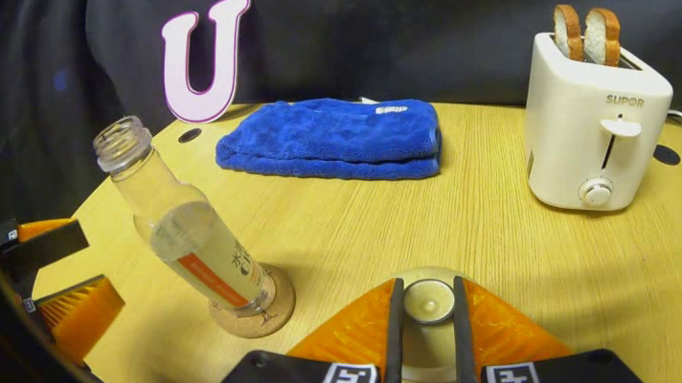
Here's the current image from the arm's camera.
**whether the surface at 647,325 is farther from the viewer than the surface at 368,221
Return a boolean.**
False

**By what amount is the surface at 397,233 deeper than the teacup lid located at 428,301 (millimeters)? Leave out the unit.**
178

**How big is the depth gap between the surface at 314,193 and the surface at 476,293 (millimeters)? Leave out the unit.**
267

**Distance of the surface at 384,179 from the lens (millimeters)? Leave out the unit.**
384

